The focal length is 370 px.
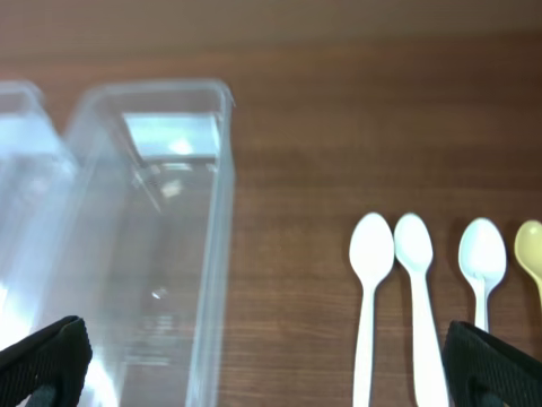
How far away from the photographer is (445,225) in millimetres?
344

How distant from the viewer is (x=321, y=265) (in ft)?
1.079

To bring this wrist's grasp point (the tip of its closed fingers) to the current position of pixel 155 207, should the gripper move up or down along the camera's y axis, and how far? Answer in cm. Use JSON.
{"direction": "up", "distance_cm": 3.0}

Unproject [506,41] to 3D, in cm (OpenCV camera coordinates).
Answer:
(31.7, -21.8, 49.3)

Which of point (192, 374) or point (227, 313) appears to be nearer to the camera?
point (192, 374)

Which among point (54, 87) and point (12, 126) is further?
point (54, 87)

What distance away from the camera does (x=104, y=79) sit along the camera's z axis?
0.492m

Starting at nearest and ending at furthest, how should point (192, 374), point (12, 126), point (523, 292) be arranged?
point (192, 374) → point (523, 292) → point (12, 126)

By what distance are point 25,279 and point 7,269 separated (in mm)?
25

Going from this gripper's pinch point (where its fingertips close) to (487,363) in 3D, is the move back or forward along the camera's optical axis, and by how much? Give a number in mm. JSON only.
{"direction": "back", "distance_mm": 17}

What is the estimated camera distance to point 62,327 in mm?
83

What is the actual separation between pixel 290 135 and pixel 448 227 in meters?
0.191

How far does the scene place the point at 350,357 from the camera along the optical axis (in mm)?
285

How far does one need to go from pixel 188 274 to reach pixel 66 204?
0.531 ft

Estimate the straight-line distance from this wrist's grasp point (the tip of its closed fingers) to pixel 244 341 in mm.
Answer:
216

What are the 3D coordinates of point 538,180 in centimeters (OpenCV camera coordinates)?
(26.7, -2.3, 36.7)

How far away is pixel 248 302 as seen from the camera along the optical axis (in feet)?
1.028

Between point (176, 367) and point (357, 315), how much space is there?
15.1 centimetres

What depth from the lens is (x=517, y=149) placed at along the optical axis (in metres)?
0.390

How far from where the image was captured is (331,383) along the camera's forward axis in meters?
0.276

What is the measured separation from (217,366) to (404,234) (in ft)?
0.640

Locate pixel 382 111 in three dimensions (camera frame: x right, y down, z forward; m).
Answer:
(0.131, -0.108, 0.431)

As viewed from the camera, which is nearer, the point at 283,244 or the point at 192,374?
the point at 192,374

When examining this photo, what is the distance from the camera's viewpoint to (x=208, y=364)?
0.287 metres

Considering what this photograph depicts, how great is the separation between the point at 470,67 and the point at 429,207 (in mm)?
233

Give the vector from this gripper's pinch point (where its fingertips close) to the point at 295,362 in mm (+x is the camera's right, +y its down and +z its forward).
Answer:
(21, 89, 190)

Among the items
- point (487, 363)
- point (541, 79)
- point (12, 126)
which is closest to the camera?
point (487, 363)
